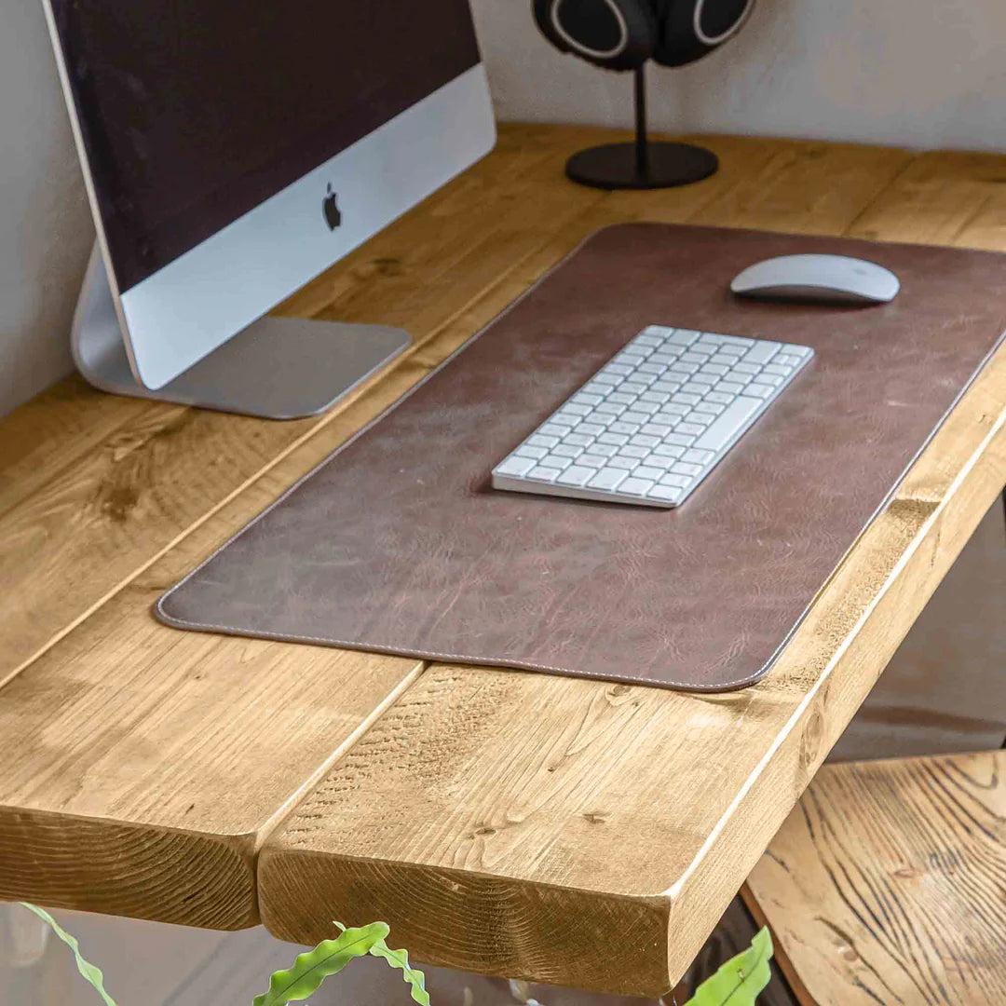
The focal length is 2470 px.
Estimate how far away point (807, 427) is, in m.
1.453
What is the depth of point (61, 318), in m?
1.677
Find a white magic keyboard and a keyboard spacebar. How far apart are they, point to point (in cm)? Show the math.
White magic keyboard: pixel (653, 418), depth ≈ 145.9 cm
Keyboard spacebar: pixel (728, 424), depth ≈ 144.2 cm
Gap in the image plane ≈ 4.3 cm
Depth gap = 145.9 - 144.2 = 1.7 cm
Distance = √(gap in the image plane² + depth gap²) = √(4.3² + 1.7²) = 4.6 cm
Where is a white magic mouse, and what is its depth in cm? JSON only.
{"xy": [819, 280], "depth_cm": 161.0}
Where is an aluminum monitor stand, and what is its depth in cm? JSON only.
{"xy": [240, 362], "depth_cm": 160.6}
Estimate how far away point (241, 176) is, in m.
1.480
